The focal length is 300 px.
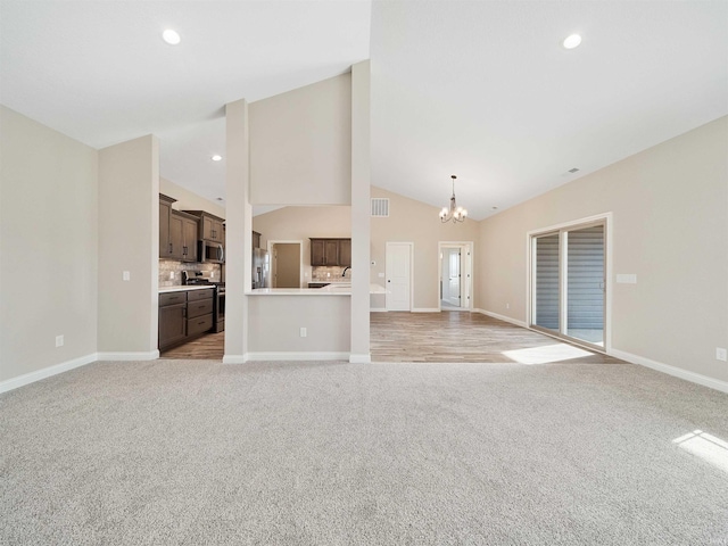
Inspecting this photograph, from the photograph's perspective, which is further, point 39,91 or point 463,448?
point 39,91

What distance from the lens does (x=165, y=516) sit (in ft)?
4.47

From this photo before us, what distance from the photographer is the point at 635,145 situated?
368 cm

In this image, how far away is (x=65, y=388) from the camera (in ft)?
9.41

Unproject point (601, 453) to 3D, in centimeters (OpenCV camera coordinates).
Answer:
(150, 114, 188)

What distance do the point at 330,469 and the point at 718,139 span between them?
463cm

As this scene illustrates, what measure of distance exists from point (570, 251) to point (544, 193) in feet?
4.09

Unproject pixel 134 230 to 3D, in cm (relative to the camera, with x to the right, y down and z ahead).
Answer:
(-291, -54, 379)

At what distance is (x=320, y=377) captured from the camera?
3211 millimetres

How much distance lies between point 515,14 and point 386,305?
6.97 metres

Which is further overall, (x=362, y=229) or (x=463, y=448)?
(x=362, y=229)

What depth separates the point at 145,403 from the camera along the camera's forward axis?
2.56m

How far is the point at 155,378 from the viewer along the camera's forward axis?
3.16m

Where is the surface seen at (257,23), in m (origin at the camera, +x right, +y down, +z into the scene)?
(-0.96, -2.26, 2.70)

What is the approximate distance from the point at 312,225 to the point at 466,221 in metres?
4.52

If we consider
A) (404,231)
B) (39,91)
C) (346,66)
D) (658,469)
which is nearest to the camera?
(658,469)

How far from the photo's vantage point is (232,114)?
371 cm

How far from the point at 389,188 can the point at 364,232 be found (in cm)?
509

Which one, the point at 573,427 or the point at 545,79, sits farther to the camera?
the point at 545,79

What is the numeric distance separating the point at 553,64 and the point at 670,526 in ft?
11.9

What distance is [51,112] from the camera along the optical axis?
117 inches

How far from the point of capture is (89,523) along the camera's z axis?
133 centimetres

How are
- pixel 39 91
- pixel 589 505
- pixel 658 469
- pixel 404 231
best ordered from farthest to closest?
1. pixel 404 231
2. pixel 39 91
3. pixel 658 469
4. pixel 589 505
